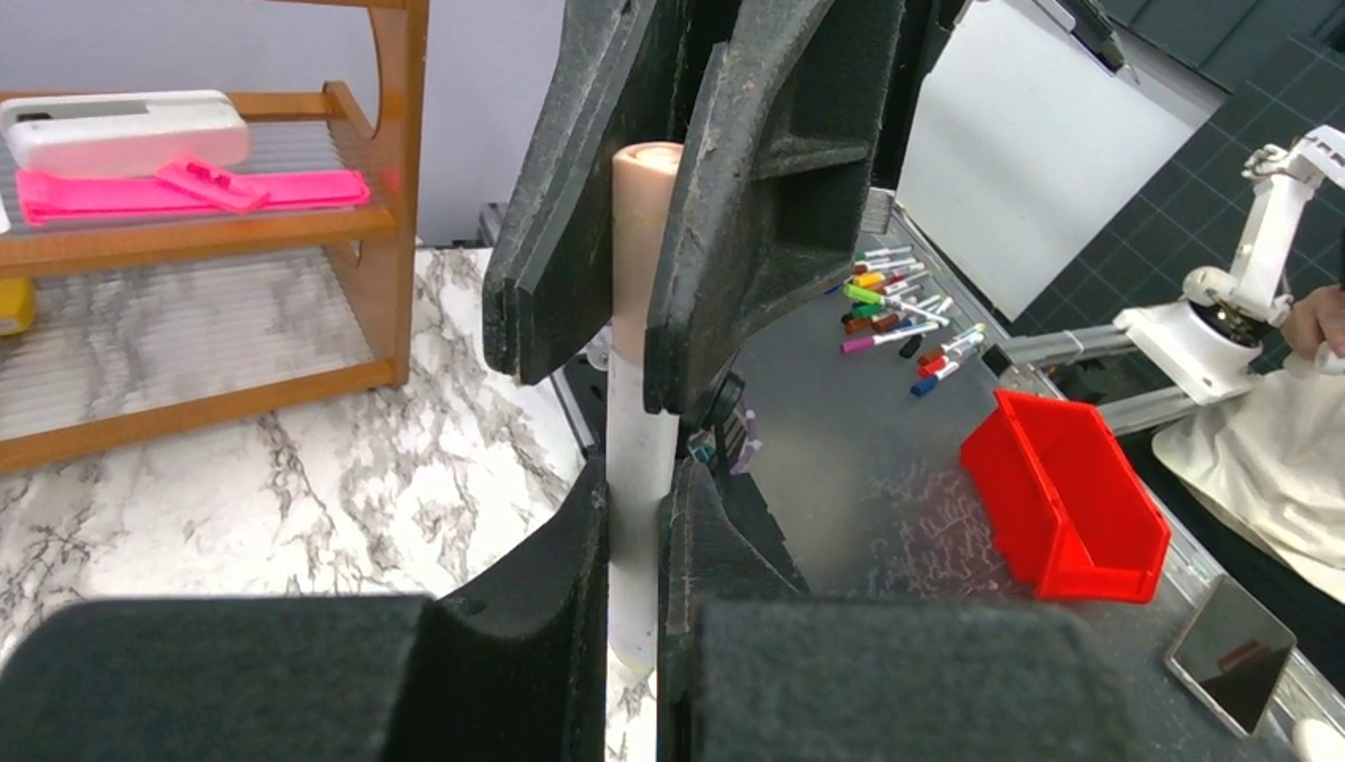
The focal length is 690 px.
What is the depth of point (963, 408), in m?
0.731
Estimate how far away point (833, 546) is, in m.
0.552
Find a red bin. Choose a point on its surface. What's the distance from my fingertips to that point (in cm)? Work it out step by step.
Where the fingertips would meet: pixel (645, 475), depth ≈ 14.9 cm
Red bin: pixel (1104, 548), depth ≈ 62.1 cm
Ahead = object depth - fingertip depth = 62.1 - 14.9 = 47.2 cm
Right of the fingertips ≈ 39.5 cm
Down from the fingertips ≈ 12.6 cm
Total distance = √(ahead² + right² + down²) = √(47.2² + 39.5² + 12.6²) = 62.8 cm
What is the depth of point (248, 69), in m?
0.510
